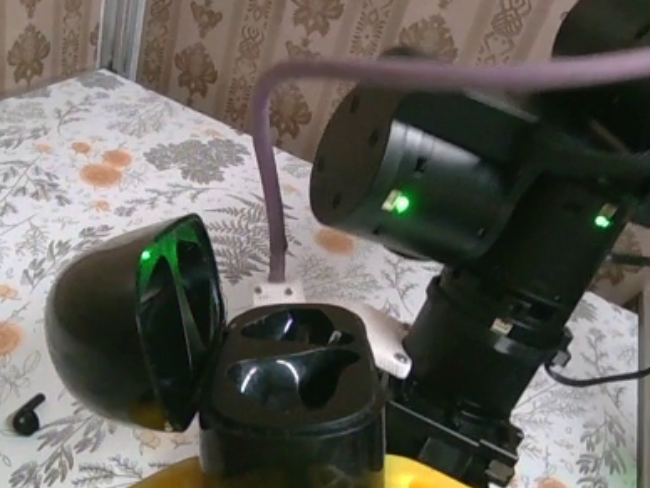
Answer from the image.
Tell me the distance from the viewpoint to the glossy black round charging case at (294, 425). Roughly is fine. 0.06 meters
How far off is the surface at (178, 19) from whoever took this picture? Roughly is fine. 0.85 meters
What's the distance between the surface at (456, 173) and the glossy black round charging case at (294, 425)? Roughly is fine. 0.18 meters
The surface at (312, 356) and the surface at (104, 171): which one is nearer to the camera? the surface at (312, 356)
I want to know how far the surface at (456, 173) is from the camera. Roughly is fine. 0.23 meters
